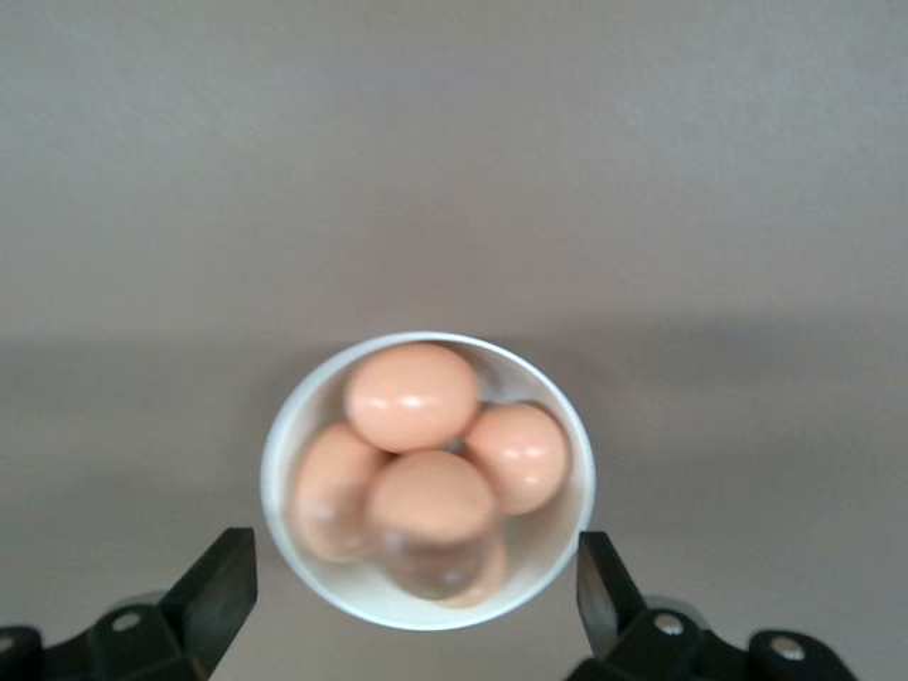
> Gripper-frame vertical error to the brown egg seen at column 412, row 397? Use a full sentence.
The gripper's vertical error to the brown egg seen at column 412, row 397, expressed in its own frame, is 4 cm up.
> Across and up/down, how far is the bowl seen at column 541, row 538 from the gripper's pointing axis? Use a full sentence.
The alignment correction needed for the bowl seen at column 541, row 538 in the gripper's frame is 4 cm to the right and 2 cm down.
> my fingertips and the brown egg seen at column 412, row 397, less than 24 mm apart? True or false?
false
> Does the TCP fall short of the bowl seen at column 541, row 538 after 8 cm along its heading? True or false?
false
